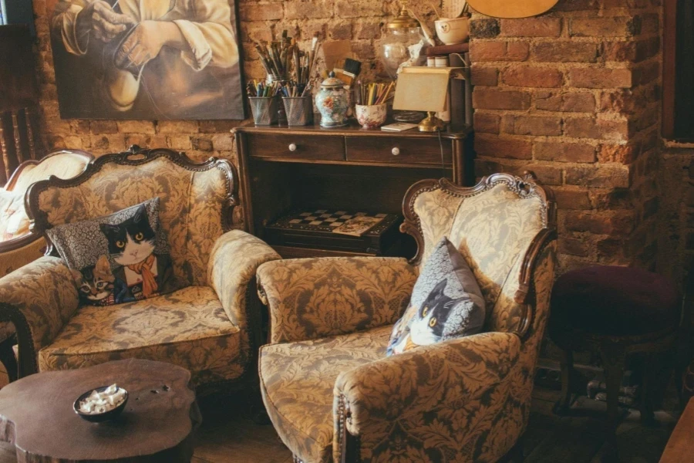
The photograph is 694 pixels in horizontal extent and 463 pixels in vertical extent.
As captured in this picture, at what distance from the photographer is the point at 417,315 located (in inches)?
89.0

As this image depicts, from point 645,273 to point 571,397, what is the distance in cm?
53

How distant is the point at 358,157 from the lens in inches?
122

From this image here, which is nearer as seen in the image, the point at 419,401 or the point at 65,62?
the point at 419,401

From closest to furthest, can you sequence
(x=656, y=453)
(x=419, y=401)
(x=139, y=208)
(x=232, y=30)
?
(x=419, y=401) → (x=656, y=453) → (x=139, y=208) → (x=232, y=30)

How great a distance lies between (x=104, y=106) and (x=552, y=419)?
2647 mm

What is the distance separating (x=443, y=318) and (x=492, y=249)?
307 mm

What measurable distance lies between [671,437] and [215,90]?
2.67m

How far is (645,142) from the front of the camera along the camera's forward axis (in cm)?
288

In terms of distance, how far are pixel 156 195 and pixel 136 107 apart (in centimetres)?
101

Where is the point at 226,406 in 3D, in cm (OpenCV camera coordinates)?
(-45, 66, 298)

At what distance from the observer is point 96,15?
3.91 metres

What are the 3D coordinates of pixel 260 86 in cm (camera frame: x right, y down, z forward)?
(-36, -60, 328)

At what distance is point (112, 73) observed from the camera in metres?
3.95

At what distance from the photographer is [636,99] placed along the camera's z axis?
2729 mm

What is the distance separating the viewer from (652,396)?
2.66 m

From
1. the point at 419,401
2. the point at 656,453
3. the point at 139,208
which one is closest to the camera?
the point at 419,401

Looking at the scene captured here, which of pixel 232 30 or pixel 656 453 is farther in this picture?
pixel 232 30

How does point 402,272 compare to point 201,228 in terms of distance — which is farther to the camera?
point 201,228

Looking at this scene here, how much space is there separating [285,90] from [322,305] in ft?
3.58

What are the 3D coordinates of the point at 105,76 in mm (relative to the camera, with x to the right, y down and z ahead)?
(-1209, -773, 3969)

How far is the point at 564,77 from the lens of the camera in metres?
2.74

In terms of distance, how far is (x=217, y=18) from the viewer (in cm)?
364
